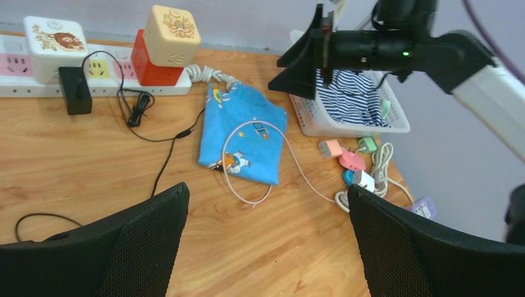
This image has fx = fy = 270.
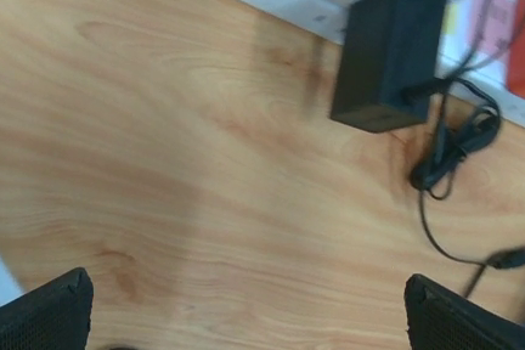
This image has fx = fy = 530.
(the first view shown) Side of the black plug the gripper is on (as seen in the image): right
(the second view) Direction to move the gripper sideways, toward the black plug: right.
